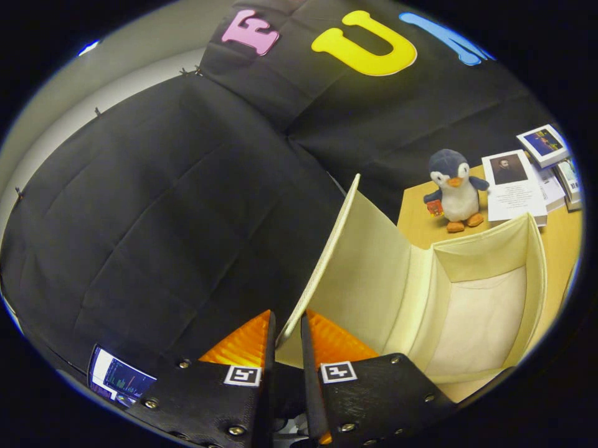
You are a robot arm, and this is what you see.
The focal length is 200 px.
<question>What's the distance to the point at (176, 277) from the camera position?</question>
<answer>Looks like 52.2 centimeters.</answer>
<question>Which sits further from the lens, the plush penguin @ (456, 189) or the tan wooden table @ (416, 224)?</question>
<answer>The tan wooden table is the farther one.</answer>
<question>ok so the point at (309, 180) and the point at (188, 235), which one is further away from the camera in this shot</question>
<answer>The point at (309, 180) is further away.</answer>
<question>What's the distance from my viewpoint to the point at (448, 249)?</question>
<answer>Maybe 26.6 centimeters.</answer>
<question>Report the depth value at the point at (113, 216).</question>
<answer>Somewhere near 42.3 centimeters.</answer>
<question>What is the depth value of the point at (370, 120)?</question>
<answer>The depth is 66.7 centimeters.</answer>
